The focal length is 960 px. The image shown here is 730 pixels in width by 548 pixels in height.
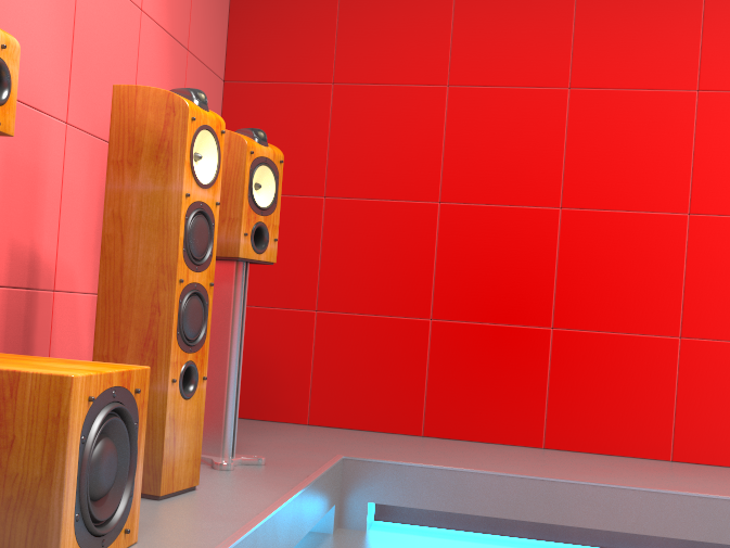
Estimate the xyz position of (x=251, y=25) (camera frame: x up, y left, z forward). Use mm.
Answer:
(1109, 511, 4310)

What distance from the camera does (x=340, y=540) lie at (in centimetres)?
315

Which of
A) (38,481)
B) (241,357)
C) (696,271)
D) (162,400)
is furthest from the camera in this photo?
(696,271)

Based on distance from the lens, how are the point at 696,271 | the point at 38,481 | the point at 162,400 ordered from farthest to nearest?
the point at 696,271
the point at 162,400
the point at 38,481

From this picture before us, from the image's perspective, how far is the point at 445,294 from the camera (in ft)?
13.5

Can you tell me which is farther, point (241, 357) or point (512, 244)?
point (512, 244)

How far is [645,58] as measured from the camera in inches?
160

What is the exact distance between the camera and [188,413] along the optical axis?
2.45 meters

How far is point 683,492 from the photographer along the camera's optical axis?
10.4 ft

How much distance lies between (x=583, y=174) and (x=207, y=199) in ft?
6.76

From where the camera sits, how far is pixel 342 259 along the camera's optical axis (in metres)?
4.20

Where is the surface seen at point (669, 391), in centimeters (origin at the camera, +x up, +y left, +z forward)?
(-47, -123, 398)

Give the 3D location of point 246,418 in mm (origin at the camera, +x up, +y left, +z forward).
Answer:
(-640, 524, 4221)

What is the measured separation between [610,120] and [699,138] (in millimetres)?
352

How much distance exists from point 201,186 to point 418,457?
1.49 m

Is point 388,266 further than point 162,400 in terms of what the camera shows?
Yes

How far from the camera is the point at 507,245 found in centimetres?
410

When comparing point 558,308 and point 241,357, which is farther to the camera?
point 558,308

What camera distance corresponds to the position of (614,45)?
4083mm

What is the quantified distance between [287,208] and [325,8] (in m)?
0.90

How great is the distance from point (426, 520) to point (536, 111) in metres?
1.76

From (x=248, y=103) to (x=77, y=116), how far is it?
4.86 ft

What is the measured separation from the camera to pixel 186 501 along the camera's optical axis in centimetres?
235
